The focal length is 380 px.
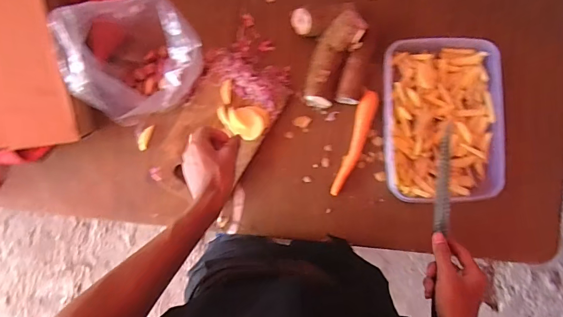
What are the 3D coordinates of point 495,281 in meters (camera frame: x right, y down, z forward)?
(0.849, 0.490, 1.447)

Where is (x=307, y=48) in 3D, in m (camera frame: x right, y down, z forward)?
(0.047, -0.191, 0.678)

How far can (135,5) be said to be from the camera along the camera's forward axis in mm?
484

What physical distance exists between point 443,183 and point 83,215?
58.7cm

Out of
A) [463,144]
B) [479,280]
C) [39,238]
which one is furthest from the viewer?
[39,238]

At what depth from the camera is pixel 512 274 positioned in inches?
56.52

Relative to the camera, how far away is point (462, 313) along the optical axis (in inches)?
17.32

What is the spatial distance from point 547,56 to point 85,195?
847 mm

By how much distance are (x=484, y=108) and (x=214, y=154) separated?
0.473 meters

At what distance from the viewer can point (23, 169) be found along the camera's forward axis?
0.647 meters

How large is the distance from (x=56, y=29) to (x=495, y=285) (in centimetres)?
162.0

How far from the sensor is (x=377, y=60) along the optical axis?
0.663 m

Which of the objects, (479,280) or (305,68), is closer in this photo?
(479,280)

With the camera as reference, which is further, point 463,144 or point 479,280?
point 463,144

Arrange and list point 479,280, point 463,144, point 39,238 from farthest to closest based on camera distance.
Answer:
point 39,238, point 463,144, point 479,280

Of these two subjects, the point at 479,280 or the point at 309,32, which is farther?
the point at 309,32

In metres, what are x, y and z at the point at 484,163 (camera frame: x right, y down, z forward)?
(0.356, 0.009, 0.652)

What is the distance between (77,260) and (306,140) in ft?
3.709

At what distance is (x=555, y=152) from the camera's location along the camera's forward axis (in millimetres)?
656

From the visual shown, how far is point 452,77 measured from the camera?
682 millimetres

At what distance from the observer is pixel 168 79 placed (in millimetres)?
510

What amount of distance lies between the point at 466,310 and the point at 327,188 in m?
0.292

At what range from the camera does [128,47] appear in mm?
658
